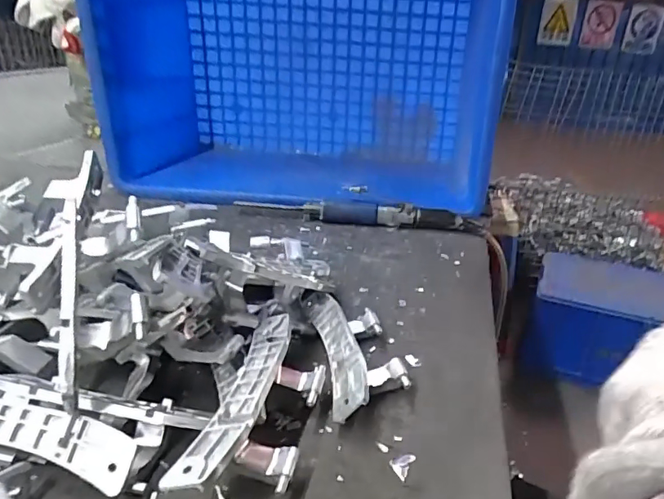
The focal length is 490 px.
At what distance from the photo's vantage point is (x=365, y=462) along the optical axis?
0.313 meters

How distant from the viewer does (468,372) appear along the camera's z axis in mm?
403

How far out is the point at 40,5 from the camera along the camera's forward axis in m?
0.945

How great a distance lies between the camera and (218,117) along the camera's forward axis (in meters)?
0.981

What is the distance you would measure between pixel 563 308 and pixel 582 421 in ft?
1.259

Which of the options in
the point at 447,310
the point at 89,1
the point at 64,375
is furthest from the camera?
the point at 89,1

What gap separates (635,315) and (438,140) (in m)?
1.051

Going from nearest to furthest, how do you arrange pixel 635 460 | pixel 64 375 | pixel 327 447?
pixel 635 460 → pixel 64 375 → pixel 327 447

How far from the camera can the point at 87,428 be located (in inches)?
11.76

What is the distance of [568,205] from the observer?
7.170 feet

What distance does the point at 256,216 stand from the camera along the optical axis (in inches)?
27.56

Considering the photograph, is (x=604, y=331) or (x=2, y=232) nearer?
(x=2, y=232)

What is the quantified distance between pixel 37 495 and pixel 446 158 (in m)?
0.851

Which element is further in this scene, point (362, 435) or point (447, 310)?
point (447, 310)

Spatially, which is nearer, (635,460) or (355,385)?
(635,460)

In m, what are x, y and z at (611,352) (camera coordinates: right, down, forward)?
(0.911, 0.335, 1.495)

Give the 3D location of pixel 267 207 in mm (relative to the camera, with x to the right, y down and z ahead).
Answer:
(-87, -57, 711)

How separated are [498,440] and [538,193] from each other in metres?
2.050

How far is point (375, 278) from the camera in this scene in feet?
1.811

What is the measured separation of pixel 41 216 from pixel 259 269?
19.9 centimetres

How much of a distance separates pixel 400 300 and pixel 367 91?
55.8cm

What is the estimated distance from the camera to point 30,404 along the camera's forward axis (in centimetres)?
31.2

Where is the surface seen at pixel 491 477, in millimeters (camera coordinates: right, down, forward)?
(102, 146, 296)
